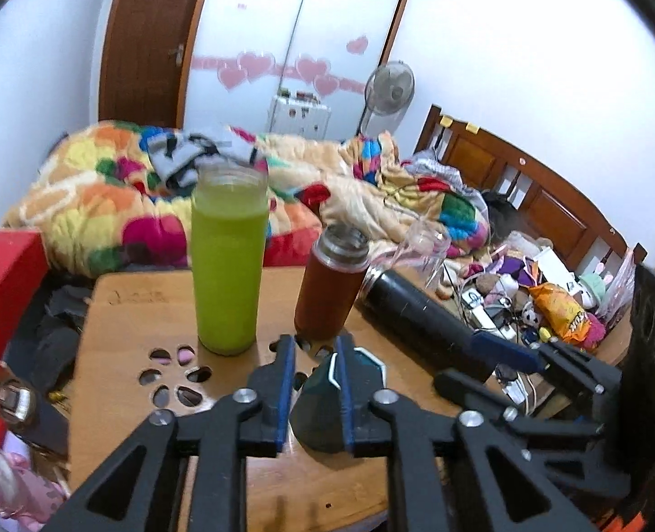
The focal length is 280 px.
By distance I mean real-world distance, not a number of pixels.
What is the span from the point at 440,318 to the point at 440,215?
2.084 feet

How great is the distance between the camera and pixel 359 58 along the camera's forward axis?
6.027 ft

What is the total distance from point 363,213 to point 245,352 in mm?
536

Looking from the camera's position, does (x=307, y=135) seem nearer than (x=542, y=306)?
No

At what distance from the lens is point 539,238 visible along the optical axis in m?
1.003

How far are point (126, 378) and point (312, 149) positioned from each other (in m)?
1.072

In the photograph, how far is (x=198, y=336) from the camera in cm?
27.1

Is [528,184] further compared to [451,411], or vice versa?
[528,184]

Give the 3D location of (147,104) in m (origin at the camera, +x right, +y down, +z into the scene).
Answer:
(-1.681, -1.547, 1.889)

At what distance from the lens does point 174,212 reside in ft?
1.609

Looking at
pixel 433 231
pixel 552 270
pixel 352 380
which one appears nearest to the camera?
pixel 352 380

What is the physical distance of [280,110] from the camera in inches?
61.28

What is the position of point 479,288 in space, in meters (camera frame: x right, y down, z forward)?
(0.519, 0.074, 0.849)

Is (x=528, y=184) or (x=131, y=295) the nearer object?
(x=131, y=295)

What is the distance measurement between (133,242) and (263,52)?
1.941 m

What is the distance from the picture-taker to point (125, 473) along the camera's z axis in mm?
43

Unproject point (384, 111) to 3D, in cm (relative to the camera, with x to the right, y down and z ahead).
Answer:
(40.3, -108.2, 171.7)

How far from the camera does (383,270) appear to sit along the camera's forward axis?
357 millimetres

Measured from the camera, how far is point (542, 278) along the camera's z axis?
0.831m

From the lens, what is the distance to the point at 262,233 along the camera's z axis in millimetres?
207

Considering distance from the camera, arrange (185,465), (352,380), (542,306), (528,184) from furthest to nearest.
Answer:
(528,184), (542,306), (352,380), (185,465)

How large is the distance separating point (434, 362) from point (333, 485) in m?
0.198

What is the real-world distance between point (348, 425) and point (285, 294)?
30.1 centimetres
